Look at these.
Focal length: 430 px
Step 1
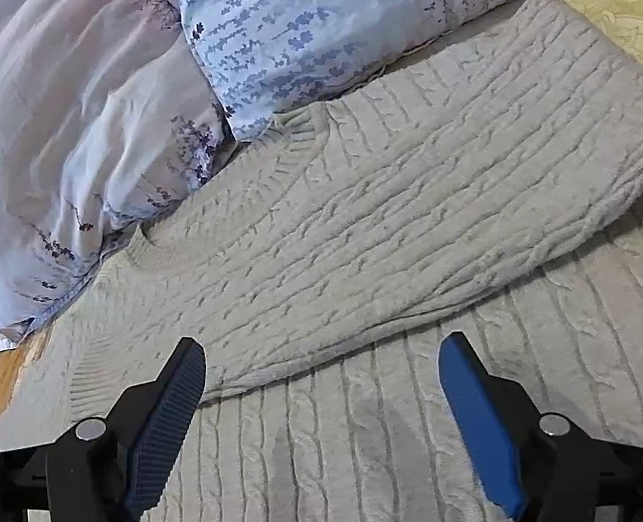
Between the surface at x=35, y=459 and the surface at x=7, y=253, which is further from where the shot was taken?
The surface at x=7, y=253.
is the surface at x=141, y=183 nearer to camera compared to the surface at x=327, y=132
No.
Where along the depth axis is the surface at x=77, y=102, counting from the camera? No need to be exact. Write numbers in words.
Three hundred nineteen millimetres.
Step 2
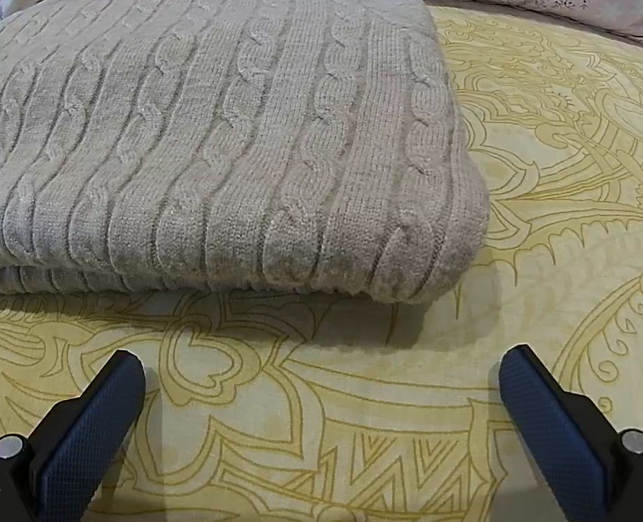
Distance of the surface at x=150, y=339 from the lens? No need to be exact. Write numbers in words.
One hundred twenty-one millimetres.
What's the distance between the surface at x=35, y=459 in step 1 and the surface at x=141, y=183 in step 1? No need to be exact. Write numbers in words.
Three hundred ten millimetres.
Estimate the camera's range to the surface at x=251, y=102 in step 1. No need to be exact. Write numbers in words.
Two hundred ninety millimetres.
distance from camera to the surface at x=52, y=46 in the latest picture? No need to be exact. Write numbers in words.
One hundred twenty-nine millimetres.
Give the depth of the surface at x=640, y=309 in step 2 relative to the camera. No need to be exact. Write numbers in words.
One hundred twenty-three millimetres.
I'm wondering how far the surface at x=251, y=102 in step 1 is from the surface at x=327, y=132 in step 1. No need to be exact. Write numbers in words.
Sixty-six millimetres.
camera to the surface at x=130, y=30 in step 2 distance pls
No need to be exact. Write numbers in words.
One hundred thirty-four millimetres.
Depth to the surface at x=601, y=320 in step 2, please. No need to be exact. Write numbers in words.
One hundred twenty-three millimetres.
